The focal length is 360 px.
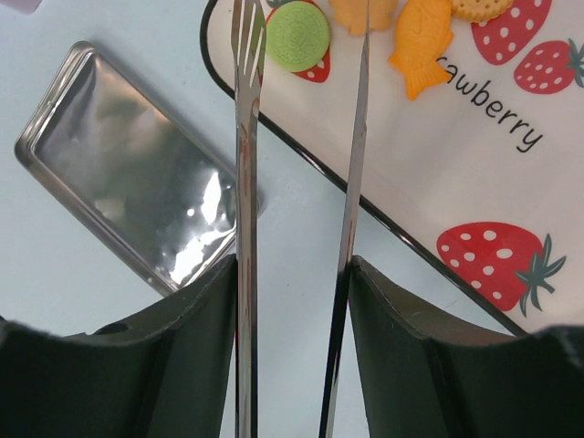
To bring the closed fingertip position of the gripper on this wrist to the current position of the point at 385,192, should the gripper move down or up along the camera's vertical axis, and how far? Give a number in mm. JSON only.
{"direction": "up", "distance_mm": 37}

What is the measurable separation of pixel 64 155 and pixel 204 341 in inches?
11.15

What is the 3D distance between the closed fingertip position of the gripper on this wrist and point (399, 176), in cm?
13.5

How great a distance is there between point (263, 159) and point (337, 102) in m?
0.068

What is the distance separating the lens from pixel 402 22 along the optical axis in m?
0.219

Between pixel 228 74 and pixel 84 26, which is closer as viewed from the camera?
pixel 228 74

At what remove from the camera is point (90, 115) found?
287 millimetres

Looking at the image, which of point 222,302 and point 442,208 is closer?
point 222,302

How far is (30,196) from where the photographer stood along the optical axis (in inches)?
12.33

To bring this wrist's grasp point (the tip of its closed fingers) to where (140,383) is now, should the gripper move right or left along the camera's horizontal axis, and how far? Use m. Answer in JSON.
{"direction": "left", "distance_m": 0.023}

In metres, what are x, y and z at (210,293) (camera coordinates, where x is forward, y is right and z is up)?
(0.100, -0.024, -0.020)

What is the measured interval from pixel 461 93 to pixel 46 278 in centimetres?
37.9

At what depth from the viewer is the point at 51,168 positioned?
302 millimetres

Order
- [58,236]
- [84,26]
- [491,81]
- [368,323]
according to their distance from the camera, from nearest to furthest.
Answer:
1. [368,323]
2. [491,81]
3. [84,26]
4. [58,236]

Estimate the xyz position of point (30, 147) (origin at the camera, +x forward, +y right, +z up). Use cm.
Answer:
(30.2, -22.7, 6.3)

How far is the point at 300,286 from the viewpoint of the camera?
282 mm

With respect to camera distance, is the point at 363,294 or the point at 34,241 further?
the point at 34,241

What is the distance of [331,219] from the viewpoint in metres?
0.268

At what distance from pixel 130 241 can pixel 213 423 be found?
0.236 meters

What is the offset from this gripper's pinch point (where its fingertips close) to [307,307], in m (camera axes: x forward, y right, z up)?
(0.135, 0.010, -0.052)

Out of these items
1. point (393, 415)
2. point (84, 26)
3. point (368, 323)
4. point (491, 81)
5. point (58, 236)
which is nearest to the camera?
point (393, 415)

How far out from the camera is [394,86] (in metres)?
0.242

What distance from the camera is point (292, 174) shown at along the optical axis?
0.268 m

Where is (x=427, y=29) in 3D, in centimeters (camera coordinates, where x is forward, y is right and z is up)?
(21.7, 8.1, 11.8)

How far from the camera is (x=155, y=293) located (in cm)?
30.7

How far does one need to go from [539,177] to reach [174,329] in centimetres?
25.3

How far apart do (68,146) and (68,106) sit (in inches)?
1.28
